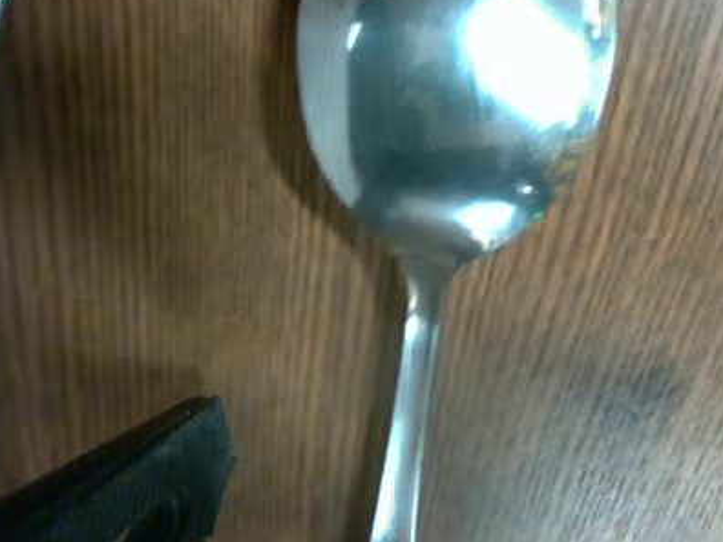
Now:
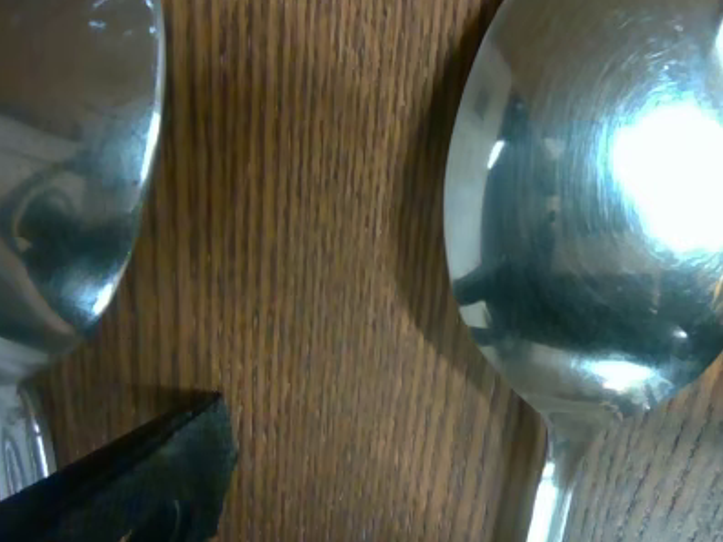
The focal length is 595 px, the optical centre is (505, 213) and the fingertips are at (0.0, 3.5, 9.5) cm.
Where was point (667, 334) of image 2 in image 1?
[512, 192]
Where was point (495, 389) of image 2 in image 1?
[369, 249]
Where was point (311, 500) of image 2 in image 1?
[198, 362]
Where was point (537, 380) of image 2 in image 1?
[404, 236]
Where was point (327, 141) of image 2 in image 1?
out of view
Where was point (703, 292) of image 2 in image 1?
[542, 162]
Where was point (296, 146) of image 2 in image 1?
[162, 1]
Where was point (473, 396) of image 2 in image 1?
[348, 257]
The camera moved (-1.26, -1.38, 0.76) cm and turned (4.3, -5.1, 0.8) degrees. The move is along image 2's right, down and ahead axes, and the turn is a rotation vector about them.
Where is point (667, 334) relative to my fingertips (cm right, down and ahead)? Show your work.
Match in image 1: (512, 192)
Lens distortion: small
Without the rotation = (512, 192) rotated by (-4.3, 5.1, -0.8) degrees = (565, 236)
Parallax in x = 565 - 667 = -102 px
Pixels from centre = 565 - 505 = 60 px
Depth = (focal length × move right - pixels from centre × move ahead) / parallax = (595 × (-1.26) - 60 × 0.76) / (-102) = (-749.7 - 45.6) / (-102) = -795.3 / (-102) = 7.8 cm
Right of the camera = (x - centre x) × depth / focal length = (667 - 505) × 7.8 / 595 = 2.1 cm
Down from the camera = (y - centre y) × depth / focal length = (334 - 213) × 7.8 / 595 = 1.6 cm
Offset = (right, down, depth) - fingertips = (2.1, 1.6, 7.8) - (0.0, 3.5, 9.5) = (2.1, -1.9, -1.7) cm
If I closed now, would that point be between the fingertips? no
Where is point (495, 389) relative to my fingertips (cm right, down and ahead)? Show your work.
Match in image 1: (369, 249)
Lens distortion: small
Without the rotation = (369, 249) rotated by (-4.3, 5.1, -0.8) degrees = (424, 295)
Parallax in y = 295 - 389 = -94 px
Pixels from centre = 295 - 213 = 82 px
Depth = (focal length × move down - pixels from centre × move ahead) / parallax = (595 × (-1.38) - 82 × 0.76) / (-94) = (-821.1 - 62.32) / (-94) = -883.42 / (-94) = 9.4 cm
Right of the camera = (x - centre x) × depth / focal length = (495 - 505) × 9.4 / 595 = -0.2 cm
Down from the camera = (y - centre y) × depth / focal length = (389 - 213) × 9.4 / 595 = 2.8 cm
Offset = (right, down, depth) - fingertips = (-0.2, 2.8, 9.4) - (0.0, 3.5, 9.5) = (-0.2, -0.7, -0.1) cm
If I closed now, would that point be between the fingertips? yes
